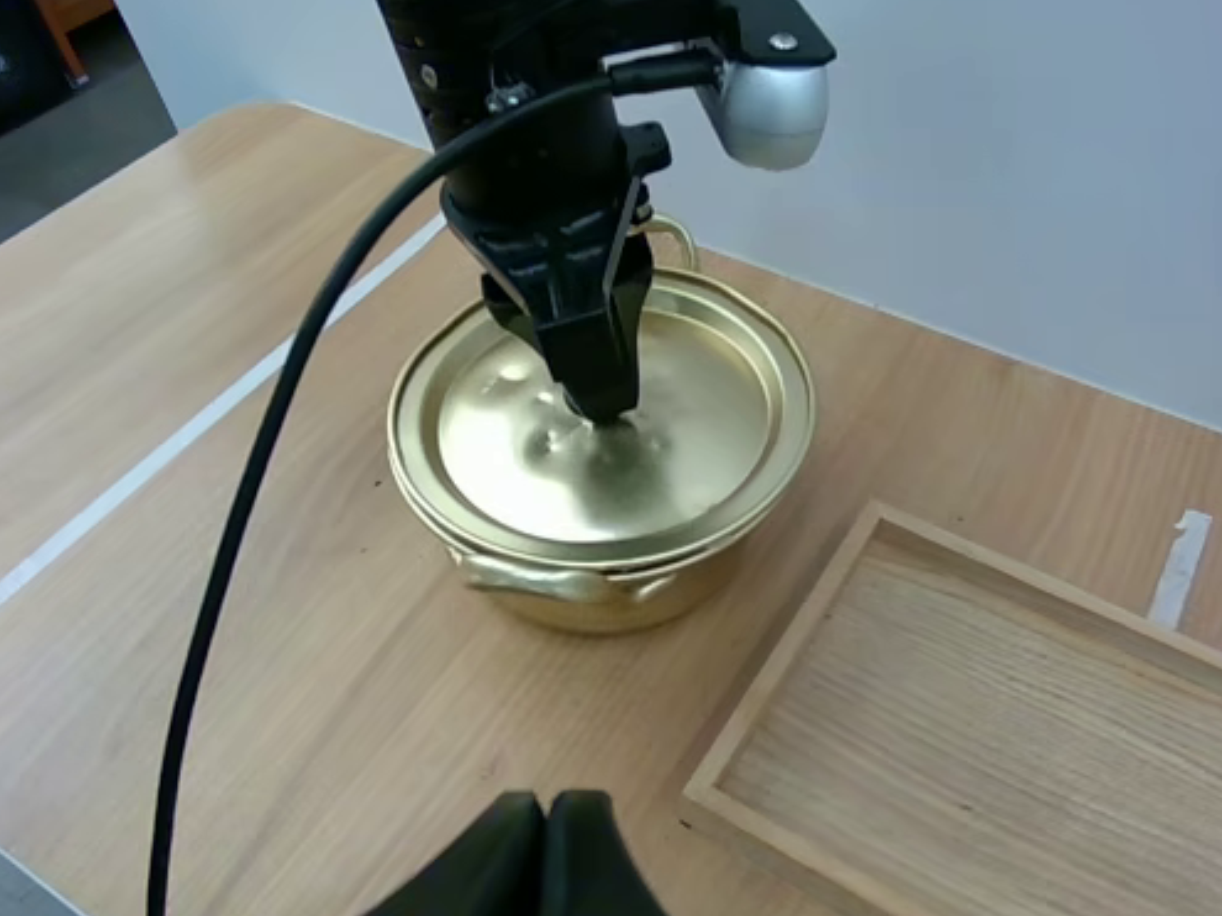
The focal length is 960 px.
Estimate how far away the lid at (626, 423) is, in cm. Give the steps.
Physical size ≈ 16.6 cm
Edges: (394, 468), (811, 389)
Size in pixels = √((811 - 394)² + (468 - 389)²) = 424 px
Depth = focal length · physical size / size in pixels = 960 · 16.6 / 424 = 37.6 cm
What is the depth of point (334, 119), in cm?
65.1
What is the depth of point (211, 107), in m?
0.718
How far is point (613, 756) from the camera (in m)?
0.372
